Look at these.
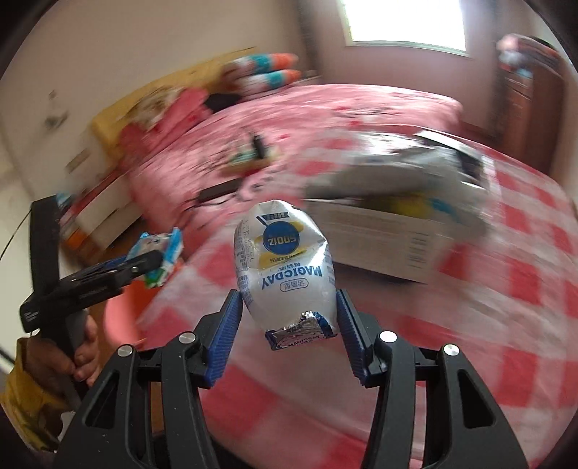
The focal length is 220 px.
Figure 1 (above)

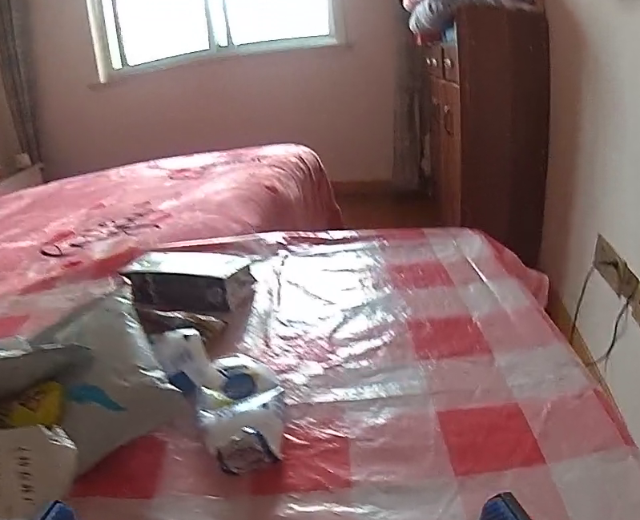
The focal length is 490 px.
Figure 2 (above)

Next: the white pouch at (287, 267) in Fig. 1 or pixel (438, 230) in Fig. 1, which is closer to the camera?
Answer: white pouch at (287, 267) in Fig. 1
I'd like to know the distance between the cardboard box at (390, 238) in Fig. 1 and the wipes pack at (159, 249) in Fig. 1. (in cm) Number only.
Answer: 22.6
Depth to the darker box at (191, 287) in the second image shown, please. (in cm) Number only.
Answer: 44.5
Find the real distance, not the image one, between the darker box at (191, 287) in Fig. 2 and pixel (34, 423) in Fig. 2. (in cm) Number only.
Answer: 21.3
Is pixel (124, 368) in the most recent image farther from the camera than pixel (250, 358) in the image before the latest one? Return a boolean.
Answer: true
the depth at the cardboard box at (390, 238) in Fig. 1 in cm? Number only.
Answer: 17.8
